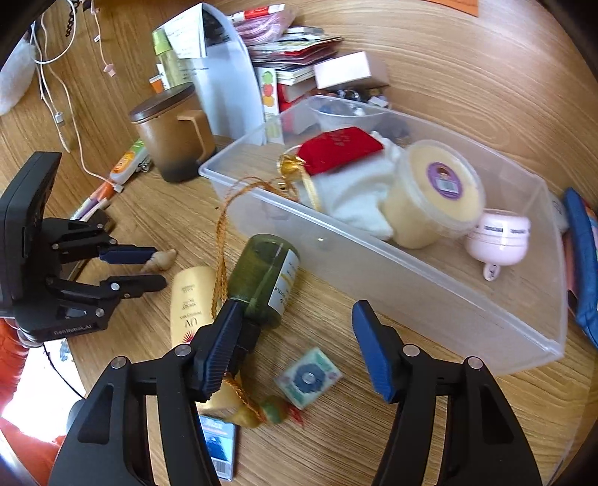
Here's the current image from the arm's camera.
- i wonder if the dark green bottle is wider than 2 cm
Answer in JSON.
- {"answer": true}
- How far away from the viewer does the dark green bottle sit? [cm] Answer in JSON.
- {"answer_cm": 13.2}
